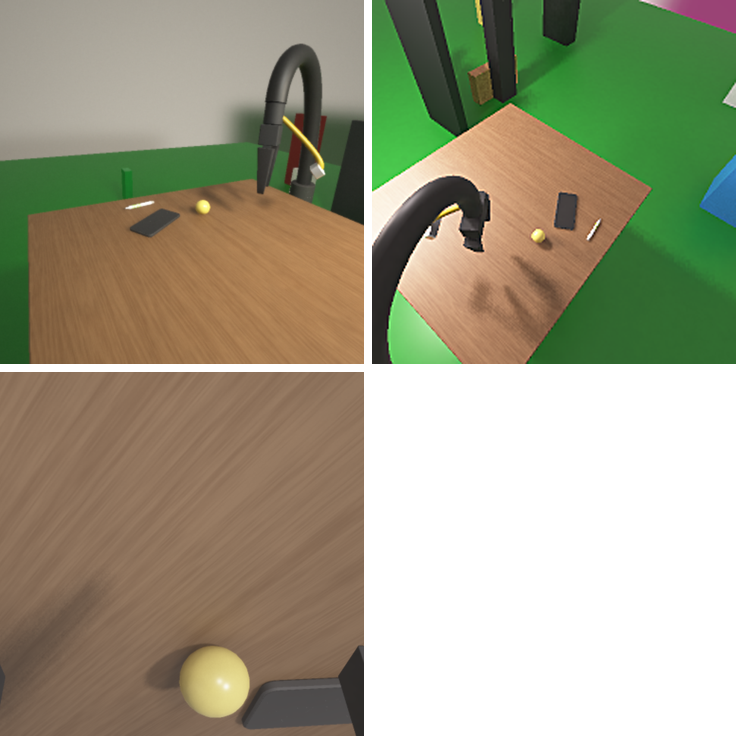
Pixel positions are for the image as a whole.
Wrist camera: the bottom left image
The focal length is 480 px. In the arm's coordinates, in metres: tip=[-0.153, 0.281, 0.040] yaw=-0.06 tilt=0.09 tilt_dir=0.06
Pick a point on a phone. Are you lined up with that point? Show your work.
Phone: pixel (319, 701)
Spot straight below the gripper: (139, 448)
Error right in the picture: about 0.140 m
Error up in the picture: about -0.237 m
Picture right, in the arm's axes = (cos(yaw), sin(yaw)) = (cos(-0.06), sin(-0.06)) = (0.998, -0.060)
Picture up, in the arm's axes = (-sin(yaw), cos(yaw)) = (0.060, 0.998)
Move = error right * picture right + error up * picture up = 0.140 * (0.998, -0.060) + (-0.237) * (0.060, 0.998) = (0.126, -0.245) m
Goal = tip + move = (-0.153, 0.281) + (0.126, -0.245) = (-0.027, 0.036) m
Distance to move = sqrt(0.126^2 + (-0.245)^2) = 0.276 m
Lined up (within 0.02 m)? 0.276 >= 0.02, so no
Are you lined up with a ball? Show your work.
Ball: pixel (214, 681)
Spot straight below the gripper: (139, 448)
Error right in the picture: about 0.042 m
Error up in the picture: about -0.142 m
Picture right, in the arm's axes = (cos(yaw), sin(yaw)) = (cos(-0.06), sin(-0.06)) = (0.998, -0.060)
Picture up, in the arm's axes = (-sin(yaw), cos(yaw)) = (0.060, 0.998)
Move = error right * picture right + error up * picture up = 0.042 * (0.998, -0.060) + (-0.142) * (0.060, 0.998) = (0.033, -0.144) m
Goal = tip + move = (-0.153, 0.281) + (0.033, -0.144) = (-0.120, 0.137) m
Distance to move = sqrt(0.033^2 + (-0.144)^2) = 0.148 m
Lined up (within 0.02 m)? 0.148 >= 0.02, so no
